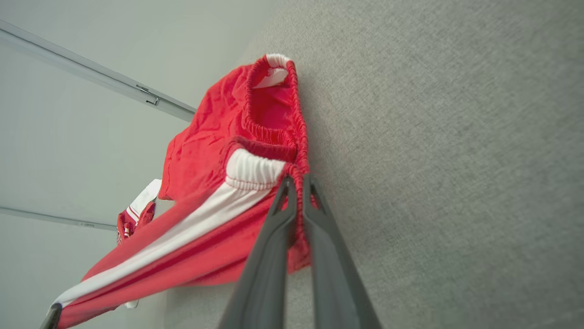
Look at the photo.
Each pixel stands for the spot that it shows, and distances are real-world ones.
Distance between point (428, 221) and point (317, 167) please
7.4 cm or so.
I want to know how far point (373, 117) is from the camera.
About 13.5 cm from the camera.
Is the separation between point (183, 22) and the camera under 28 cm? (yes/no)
No
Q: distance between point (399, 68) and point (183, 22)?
Roughly 66.1 cm.
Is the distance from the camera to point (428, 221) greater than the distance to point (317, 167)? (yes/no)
No
